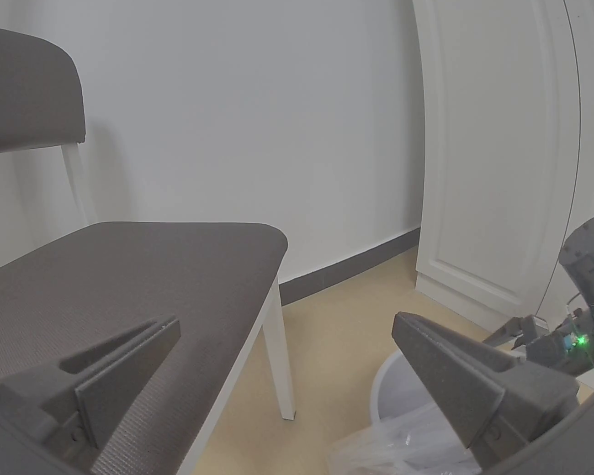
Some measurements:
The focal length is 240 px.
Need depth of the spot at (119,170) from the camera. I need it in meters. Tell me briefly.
Measured from the camera, the spot at (119,170) is 0.445 m away.
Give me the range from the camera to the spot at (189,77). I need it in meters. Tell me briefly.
The estimated depth of the spot at (189,77) from the camera is 0.447 m.
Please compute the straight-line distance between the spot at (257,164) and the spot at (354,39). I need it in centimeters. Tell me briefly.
Measured in 3D, the distance from the spot at (257,164) to the spot at (354,39) is 54.9 cm.
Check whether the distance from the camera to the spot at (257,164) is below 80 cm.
yep
